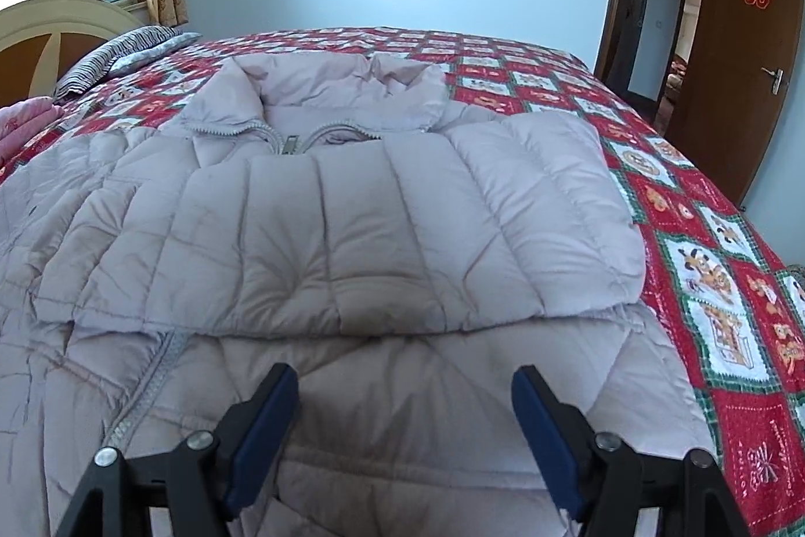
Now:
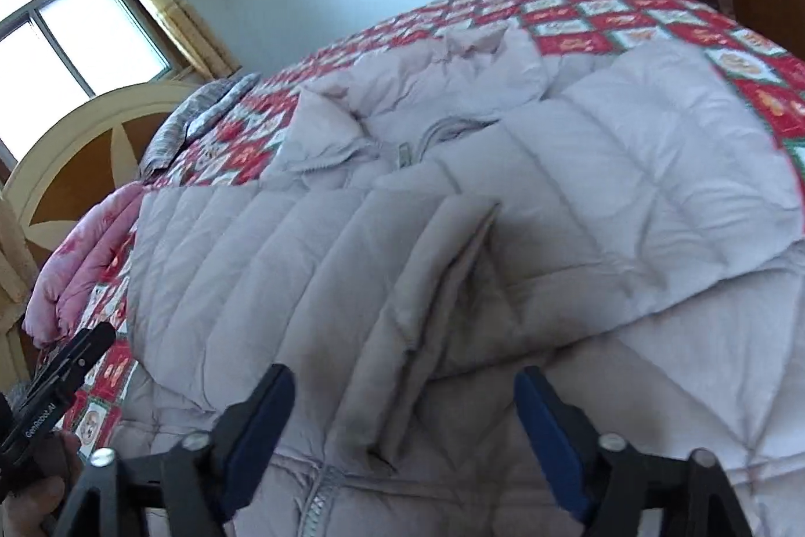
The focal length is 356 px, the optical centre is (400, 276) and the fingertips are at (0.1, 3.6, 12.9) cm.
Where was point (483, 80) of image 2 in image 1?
[387, 103]
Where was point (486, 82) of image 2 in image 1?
[389, 105]
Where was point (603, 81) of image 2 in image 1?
[488, 131]
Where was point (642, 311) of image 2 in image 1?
[452, 324]
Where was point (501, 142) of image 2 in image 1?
[375, 157]
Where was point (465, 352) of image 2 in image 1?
[277, 323]
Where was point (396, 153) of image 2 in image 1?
[283, 142]
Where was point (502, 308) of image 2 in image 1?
[323, 295]
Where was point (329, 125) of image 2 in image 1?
[237, 98]
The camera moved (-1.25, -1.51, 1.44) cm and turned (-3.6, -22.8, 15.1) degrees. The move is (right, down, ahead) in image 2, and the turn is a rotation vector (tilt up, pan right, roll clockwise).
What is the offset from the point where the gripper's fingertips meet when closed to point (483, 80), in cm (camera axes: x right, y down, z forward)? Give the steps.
In image 1: (387, 103)
Lens distortion: too large to triangulate
Estimated depth ≈ 25.5 cm
Right of the camera ≈ 6.8 cm
Down from the camera ≈ -16.1 cm
Offset = (right, down, depth) − fingertips = (6.8, -16.1, 25.5) − (0.1, 3.6, 12.9) = (6.7, -19.7, 12.6) cm
Would closing now pinch that exact spot? no
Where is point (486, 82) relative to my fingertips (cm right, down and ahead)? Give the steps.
In image 1: (389, 105)
Lens distortion: too large to triangulate
Estimated depth ≈ 25.1 cm
Right of the camera ≈ 7.0 cm
Down from the camera ≈ -15.8 cm
Offset = (right, down, depth) − fingertips = (7.0, -15.8, 25.1) − (0.1, 3.6, 12.9) = (6.9, -19.4, 12.2) cm
Would closing now pinch that exact spot? no
